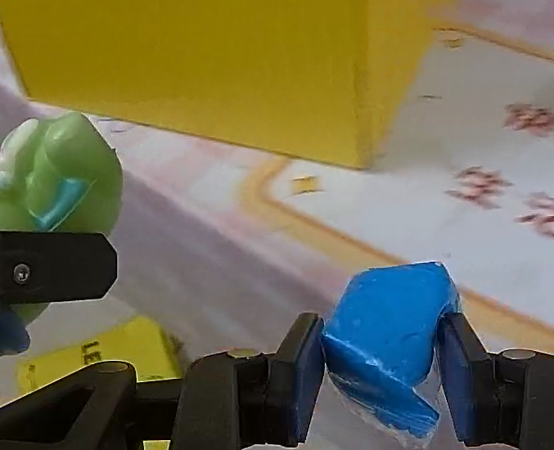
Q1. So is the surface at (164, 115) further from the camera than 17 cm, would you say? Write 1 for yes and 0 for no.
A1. 1

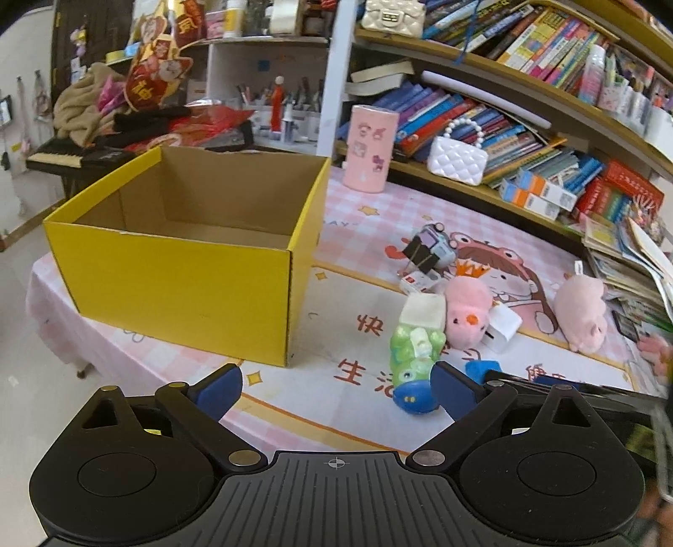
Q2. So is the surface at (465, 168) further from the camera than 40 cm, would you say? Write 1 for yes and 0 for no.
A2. 1

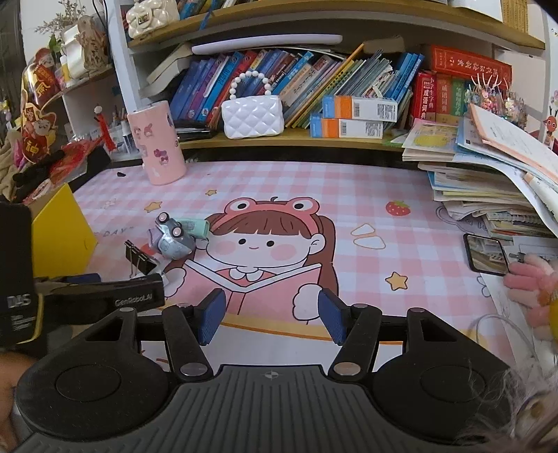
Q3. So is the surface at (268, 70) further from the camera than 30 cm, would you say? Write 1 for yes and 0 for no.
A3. 1

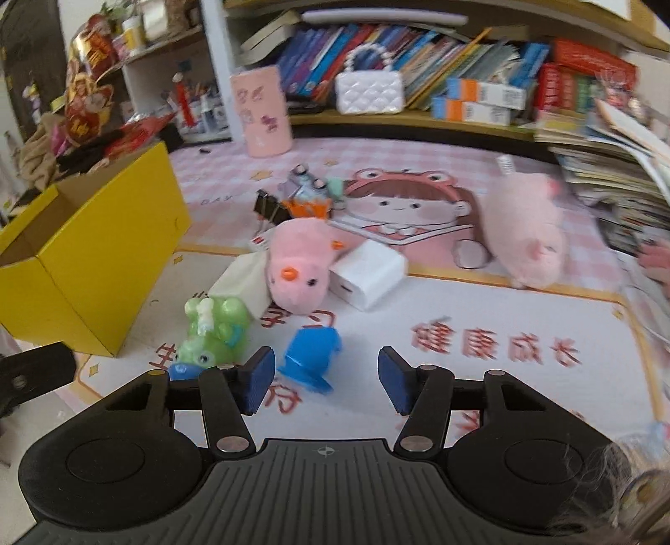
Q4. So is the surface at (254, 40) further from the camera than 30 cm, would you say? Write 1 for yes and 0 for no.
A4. 1

